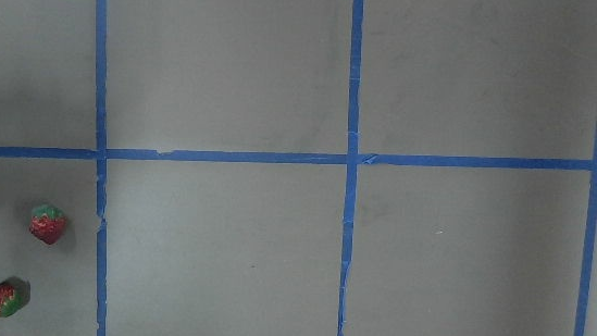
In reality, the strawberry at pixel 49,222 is 3.0 centimetres wide.
